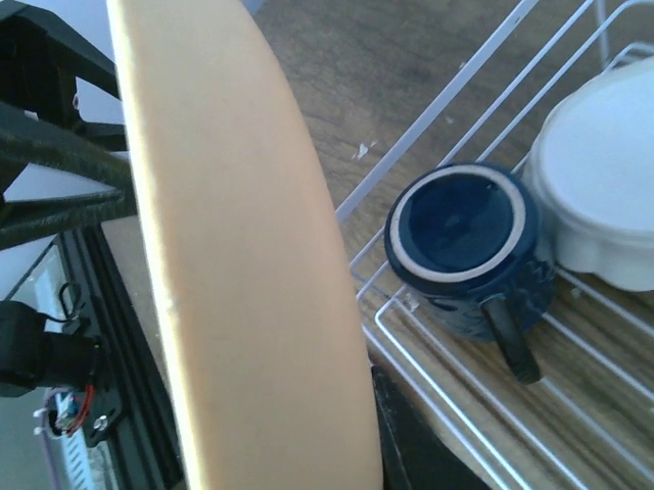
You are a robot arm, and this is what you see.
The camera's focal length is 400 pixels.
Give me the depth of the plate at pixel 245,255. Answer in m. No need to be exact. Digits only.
0.06
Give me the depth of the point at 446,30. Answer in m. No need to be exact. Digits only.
0.40
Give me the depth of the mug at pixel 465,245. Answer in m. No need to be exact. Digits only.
0.20
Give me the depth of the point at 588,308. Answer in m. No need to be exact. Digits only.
0.26
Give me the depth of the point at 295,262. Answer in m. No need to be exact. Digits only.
0.06
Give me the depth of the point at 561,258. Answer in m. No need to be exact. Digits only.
0.25
